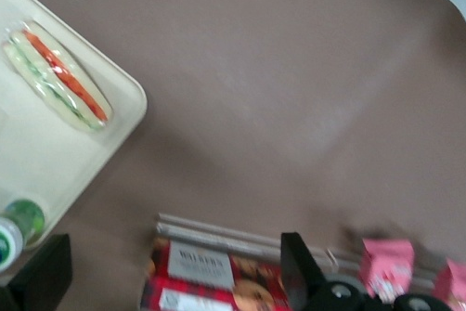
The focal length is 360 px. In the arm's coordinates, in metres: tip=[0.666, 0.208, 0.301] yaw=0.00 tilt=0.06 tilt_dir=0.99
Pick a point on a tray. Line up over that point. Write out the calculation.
Tray: at (29, 155)
Spot straight below the gripper: (187, 137)
Offset right in the picture ≈ -0.199 m
Offset up in the picture ≈ -0.017 m
Picture right, in the arm's axes = (cos(yaw), sin(yaw)) = (cos(0.00), sin(0.00)) = (1.000, 0.000)
Picture up, in the arm's axes = (-sin(yaw), cos(yaw)) = (0.000, 1.000)
Move = offset right * picture right + offset up * picture up = -0.199 * (1.000, 0.000) + (-0.017) * (0.000, 1.000) = (-0.199, -0.017) m
Goal = tip + move = (0.666, 0.208) + (-0.199, -0.017) = (0.467, 0.191) m
Length of the move = sqrt((-0.199)^2 + (-0.017)^2) = 0.200 m
Lined up to begin with (within 0.02 m)? 0.200 >= 0.02, so no
